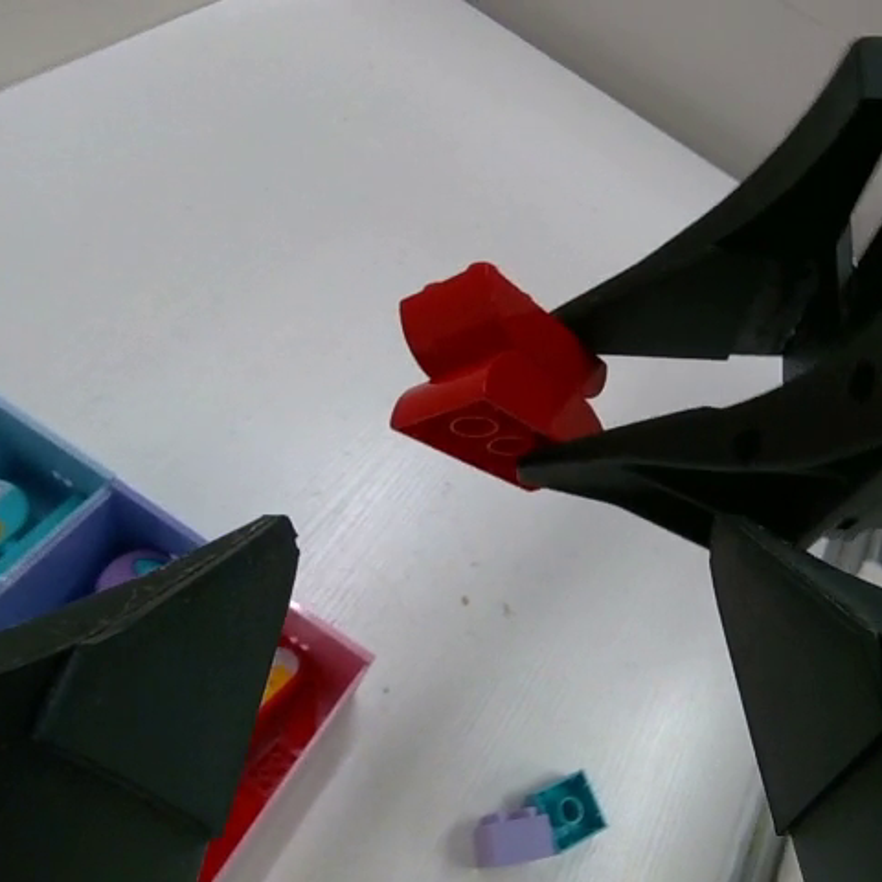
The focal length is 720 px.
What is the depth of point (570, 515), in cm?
49.2
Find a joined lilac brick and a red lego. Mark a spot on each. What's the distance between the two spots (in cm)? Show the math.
Joined lilac brick: pixel (517, 836), depth: about 35.4 cm
Red lego: pixel (513, 377), depth: about 18.6 cm
Offset in the image plane: about 21.0 cm
Depth offset = 35.4 - 18.6 = 16.8 cm
Distance = sqrt(offset in the image plane^2 + depth offset^2) = sqrt(21.0^2 + 16.8^2) = 26.9 cm
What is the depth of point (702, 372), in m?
0.601
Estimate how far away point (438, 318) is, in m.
0.192
